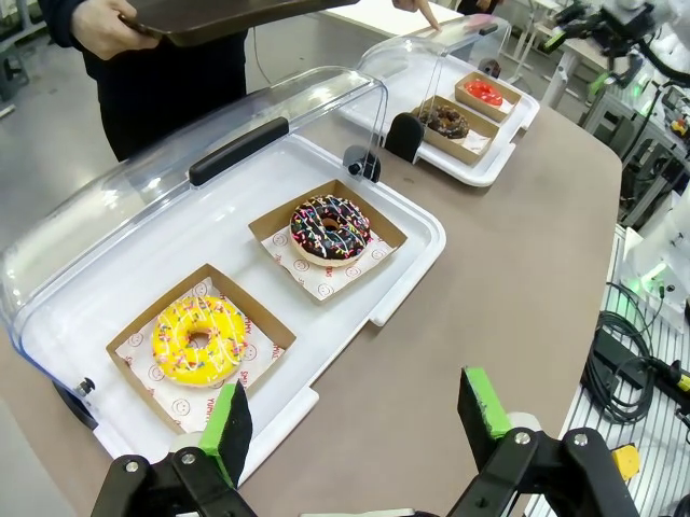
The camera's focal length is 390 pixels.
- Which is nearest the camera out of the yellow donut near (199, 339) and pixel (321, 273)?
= yellow donut near (199, 339)
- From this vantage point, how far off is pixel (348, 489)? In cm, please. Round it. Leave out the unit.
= 32
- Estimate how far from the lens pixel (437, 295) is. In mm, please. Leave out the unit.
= 463
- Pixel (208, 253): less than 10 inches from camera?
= no
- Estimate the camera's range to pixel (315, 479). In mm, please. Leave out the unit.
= 323
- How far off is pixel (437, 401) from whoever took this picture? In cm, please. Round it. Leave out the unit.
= 39
